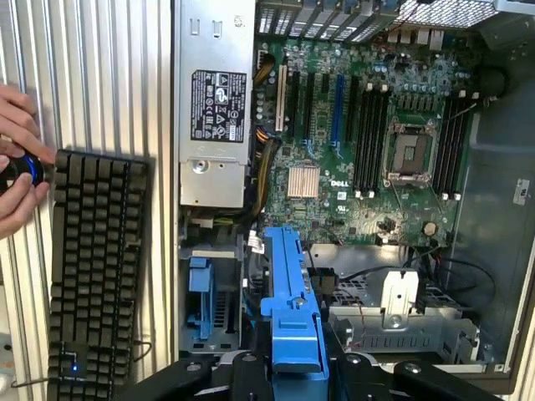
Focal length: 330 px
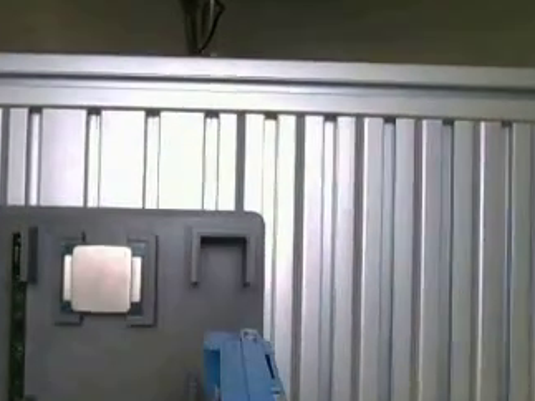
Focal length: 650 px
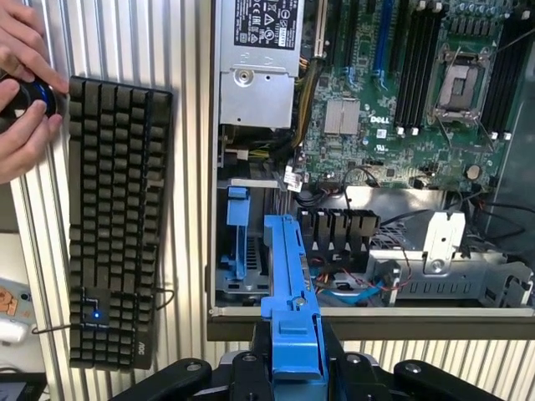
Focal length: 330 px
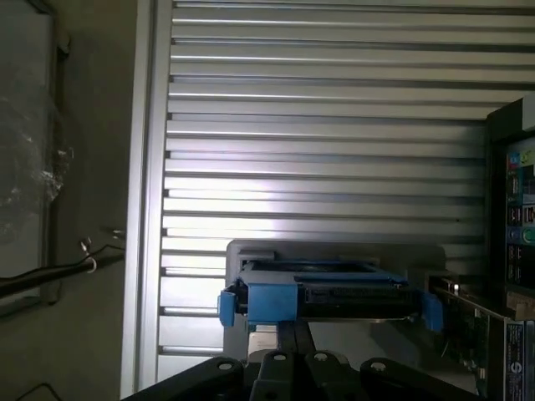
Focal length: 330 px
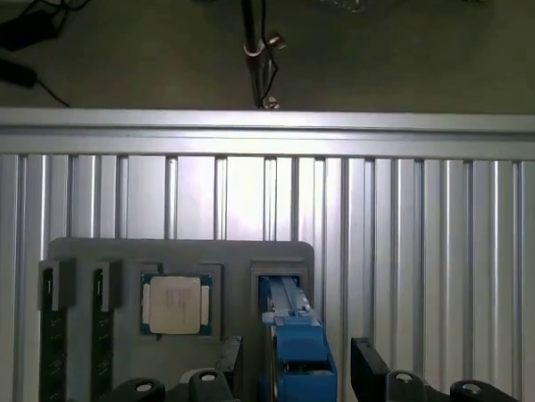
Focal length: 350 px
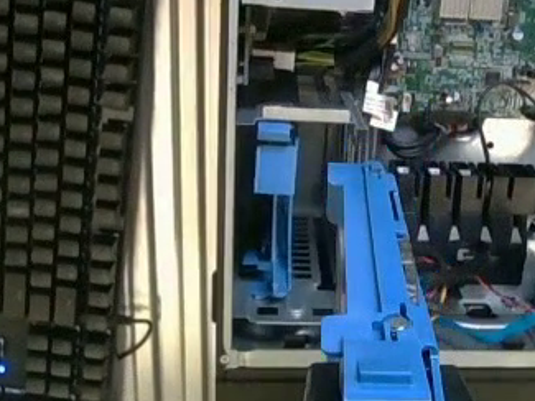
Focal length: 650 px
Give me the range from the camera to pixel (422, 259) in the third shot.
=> That's 42.5 cm.
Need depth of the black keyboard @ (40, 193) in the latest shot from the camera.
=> It's 49.2 cm away.
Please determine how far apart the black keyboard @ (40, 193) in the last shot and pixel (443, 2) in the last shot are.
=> Best guess: 32.1 cm.
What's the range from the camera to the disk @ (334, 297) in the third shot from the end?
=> The depth is 17.5 cm.
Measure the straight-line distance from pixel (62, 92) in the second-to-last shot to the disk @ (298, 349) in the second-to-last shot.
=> Looks like 126.3 cm.
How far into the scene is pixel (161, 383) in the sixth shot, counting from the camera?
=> Approximately 58.9 cm.
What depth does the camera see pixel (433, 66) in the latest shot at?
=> 45.9 cm from the camera.
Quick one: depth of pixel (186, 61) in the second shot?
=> Approximately 44.5 cm.
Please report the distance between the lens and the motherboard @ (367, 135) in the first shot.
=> Its depth is about 48.0 cm.
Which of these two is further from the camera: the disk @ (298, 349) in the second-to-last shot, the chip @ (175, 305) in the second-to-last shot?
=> The chip is the farther one.
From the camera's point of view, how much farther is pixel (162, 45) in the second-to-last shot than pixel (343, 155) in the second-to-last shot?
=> 84.5 cm more distance.
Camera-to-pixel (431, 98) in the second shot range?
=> 46.1 cm from the camera.
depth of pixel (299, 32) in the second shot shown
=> Roughly 130.2 cm from the viewpoint.
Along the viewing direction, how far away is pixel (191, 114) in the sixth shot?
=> Close to 49.6 cm.
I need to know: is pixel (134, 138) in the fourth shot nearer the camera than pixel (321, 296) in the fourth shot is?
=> No
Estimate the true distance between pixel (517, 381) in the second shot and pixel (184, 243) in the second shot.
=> About 24.0 cm apart.
